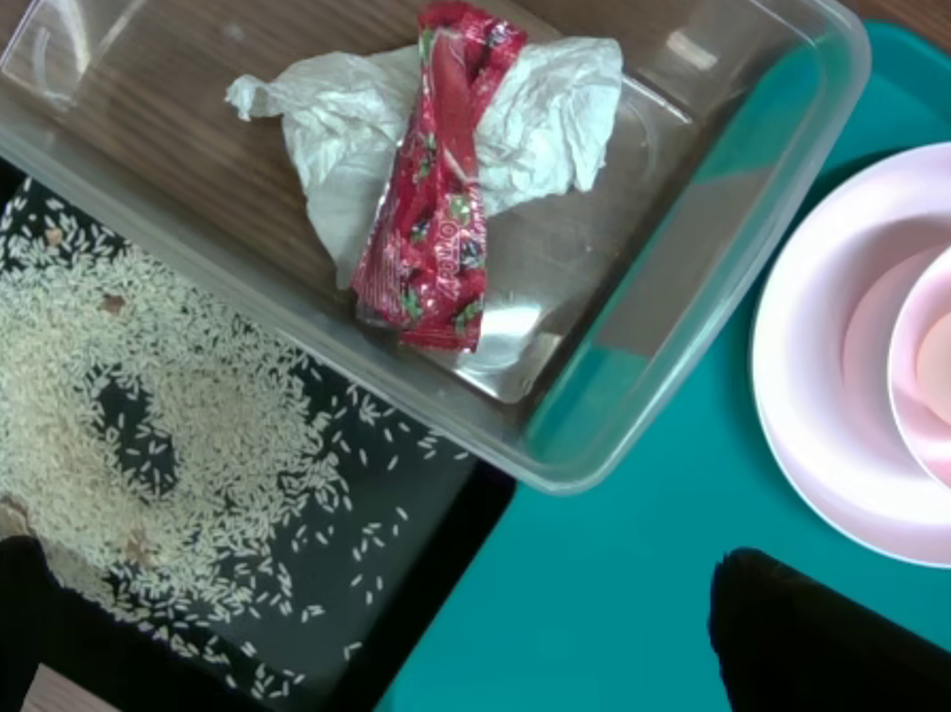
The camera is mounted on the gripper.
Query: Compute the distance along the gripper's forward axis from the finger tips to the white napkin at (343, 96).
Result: Estimated 7.9 inches.
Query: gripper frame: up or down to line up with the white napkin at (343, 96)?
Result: Move the gripper up.
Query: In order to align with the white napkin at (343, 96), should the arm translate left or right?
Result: Left.
